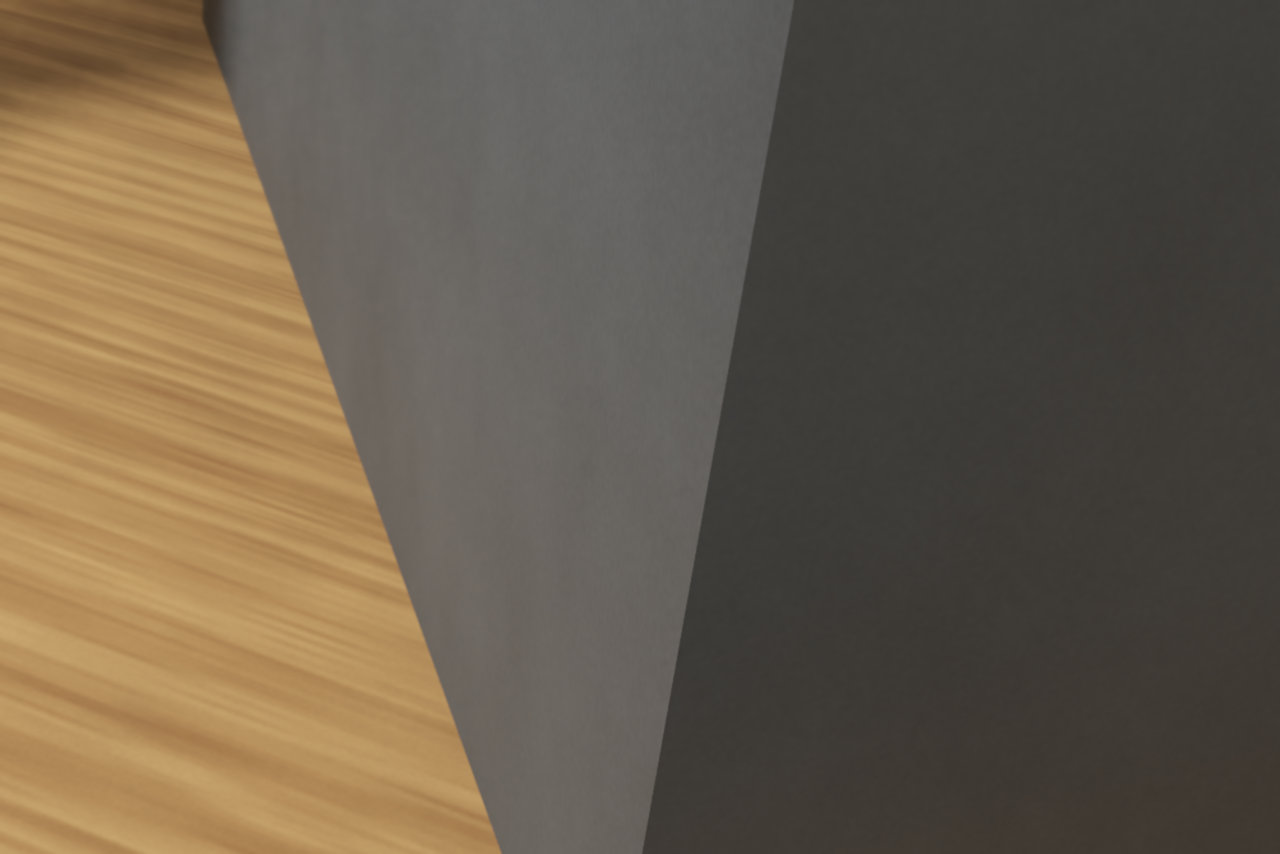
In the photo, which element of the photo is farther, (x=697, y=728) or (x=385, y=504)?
(x=385, y=504)

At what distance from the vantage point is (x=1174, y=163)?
17.1 centimetres

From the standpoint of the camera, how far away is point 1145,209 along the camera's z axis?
0.567 ft

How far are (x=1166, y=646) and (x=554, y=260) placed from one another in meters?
0.081

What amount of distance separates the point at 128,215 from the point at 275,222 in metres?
0.032

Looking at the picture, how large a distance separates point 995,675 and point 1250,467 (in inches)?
1.34

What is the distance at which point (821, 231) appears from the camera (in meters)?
0.163

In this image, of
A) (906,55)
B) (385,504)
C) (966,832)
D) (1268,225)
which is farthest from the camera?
(385,504)

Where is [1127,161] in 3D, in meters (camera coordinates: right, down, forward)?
(0.044, -0.024, 0.170)

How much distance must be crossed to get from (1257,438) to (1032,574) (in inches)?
1.06

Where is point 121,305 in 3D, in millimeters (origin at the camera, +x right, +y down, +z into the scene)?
(-104, -24, 374)

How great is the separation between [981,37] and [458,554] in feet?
0.430

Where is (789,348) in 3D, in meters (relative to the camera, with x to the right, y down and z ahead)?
(0.013, -0.007, 0.168)

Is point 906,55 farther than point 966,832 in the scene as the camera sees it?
No

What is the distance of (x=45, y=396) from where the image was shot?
338mm

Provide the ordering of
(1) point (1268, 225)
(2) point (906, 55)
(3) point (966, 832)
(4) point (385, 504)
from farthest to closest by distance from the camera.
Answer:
(4) point (385, 504), (3) point (966, 832), (1) point (1268, 225), (2) point (906, 55)

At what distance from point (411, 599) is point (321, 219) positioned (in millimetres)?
98

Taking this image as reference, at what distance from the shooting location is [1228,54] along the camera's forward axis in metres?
0.167

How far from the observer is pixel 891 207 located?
0.539 ft

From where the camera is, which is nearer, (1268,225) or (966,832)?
(1268,225)

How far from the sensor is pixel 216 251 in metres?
0.402

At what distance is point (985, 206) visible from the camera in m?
0.167

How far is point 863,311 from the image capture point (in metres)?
0.169
